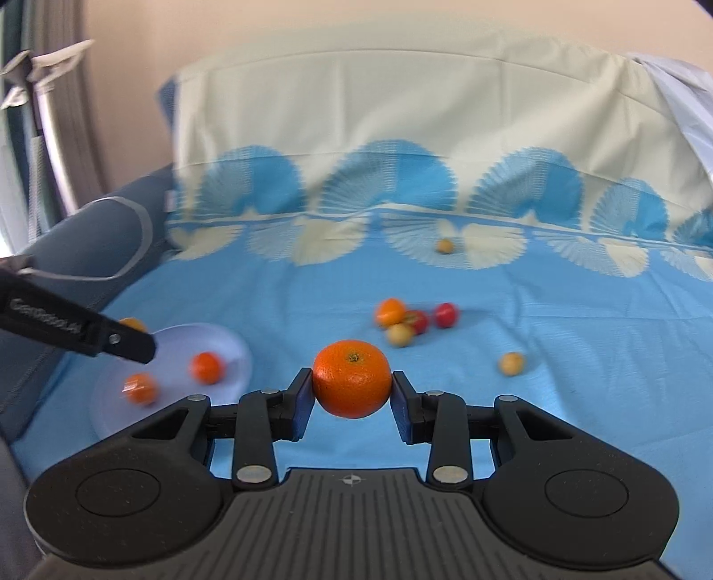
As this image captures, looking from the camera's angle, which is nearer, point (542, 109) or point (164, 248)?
point (542, 109)

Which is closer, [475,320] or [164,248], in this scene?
[475,320]

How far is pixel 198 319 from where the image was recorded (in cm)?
43.3

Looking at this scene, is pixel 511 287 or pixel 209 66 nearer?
pixel 511 287

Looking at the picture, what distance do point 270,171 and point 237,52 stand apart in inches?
11.40

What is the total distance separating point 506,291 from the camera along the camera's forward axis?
435 mm

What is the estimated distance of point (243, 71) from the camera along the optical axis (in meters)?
0.543

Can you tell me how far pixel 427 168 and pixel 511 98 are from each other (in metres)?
0.229

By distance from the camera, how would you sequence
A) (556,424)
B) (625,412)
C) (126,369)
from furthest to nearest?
(126,369) > (625,412) > (556,424)

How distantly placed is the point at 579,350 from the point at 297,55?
2.250 feet

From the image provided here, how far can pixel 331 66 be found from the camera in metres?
0.526

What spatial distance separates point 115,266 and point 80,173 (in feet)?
2.009

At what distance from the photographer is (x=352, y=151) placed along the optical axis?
585mm

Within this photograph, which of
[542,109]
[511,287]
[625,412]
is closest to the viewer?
[625,412]

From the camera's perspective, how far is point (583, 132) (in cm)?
47.3

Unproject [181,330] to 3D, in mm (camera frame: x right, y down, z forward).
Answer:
(-223, 41, 391)

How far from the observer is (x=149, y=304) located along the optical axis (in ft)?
1.575

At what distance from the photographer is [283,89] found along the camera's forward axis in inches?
21.78

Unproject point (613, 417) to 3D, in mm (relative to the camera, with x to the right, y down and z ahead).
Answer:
(268, 122, 251)

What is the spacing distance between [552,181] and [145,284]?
0.773m

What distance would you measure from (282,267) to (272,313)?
0.102 meters

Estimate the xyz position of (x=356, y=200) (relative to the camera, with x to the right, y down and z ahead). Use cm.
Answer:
(0.5, -18.9, 62.1)

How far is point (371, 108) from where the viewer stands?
0.552 meters
